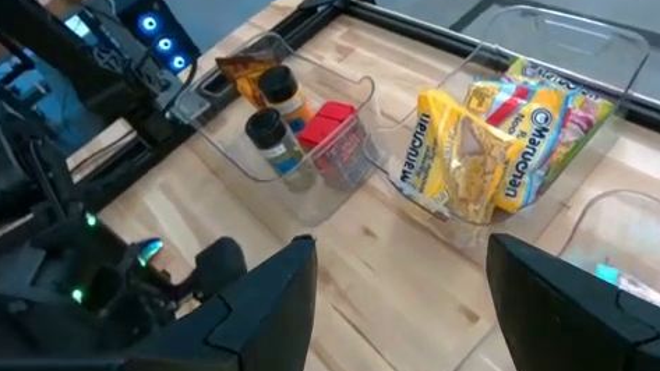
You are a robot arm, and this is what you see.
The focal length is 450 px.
Looking through the camera, pixel (392, 138) is about 57.8 cm away.
The camera's distance to pixel (297, 45) comes out to 78.0 cm.
Of pixel (129, 119) and pixel (78, 69), the camera is closer to pixel (78, 69).
Looking at pixel (49, 222) and pixel (156, 38), what sits nearer the lens is pixel (49, 222).
